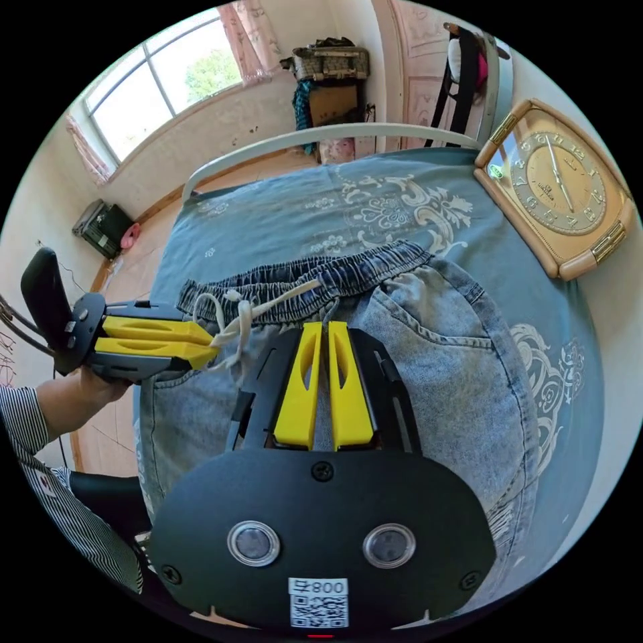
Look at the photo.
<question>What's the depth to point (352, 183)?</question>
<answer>34.9 centimeters</answer>
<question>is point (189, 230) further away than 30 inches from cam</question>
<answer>nope</answer>
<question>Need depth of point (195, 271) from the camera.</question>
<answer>31.5 centimeters</answer>
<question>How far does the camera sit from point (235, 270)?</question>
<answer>29.7 centimeters</answer>
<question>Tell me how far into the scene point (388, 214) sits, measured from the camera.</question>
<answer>30.2 centimeters</answer>
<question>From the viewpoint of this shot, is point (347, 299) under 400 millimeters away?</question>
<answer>yep</answer>
